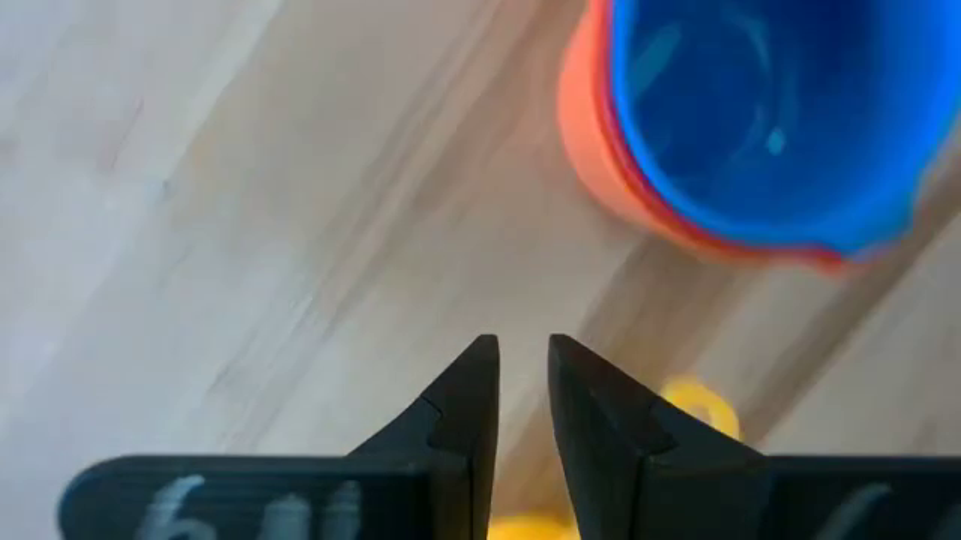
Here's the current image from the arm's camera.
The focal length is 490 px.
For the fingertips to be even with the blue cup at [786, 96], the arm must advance 2.2 in.
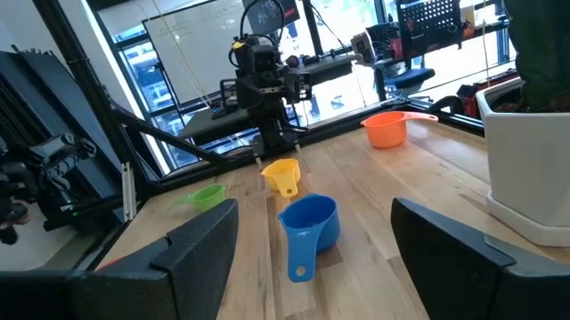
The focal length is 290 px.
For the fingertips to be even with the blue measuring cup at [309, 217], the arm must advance 10.3 in.
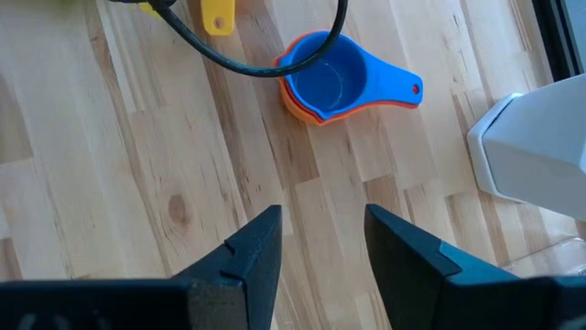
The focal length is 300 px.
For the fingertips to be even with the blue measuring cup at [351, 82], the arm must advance 8.3 in.
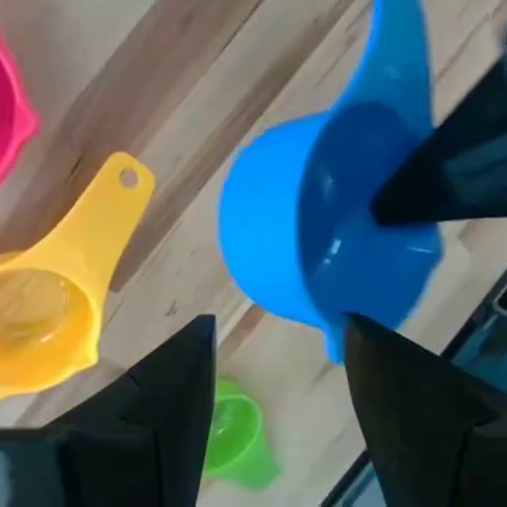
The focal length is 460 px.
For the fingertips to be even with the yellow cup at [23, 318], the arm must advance 5.3 in.
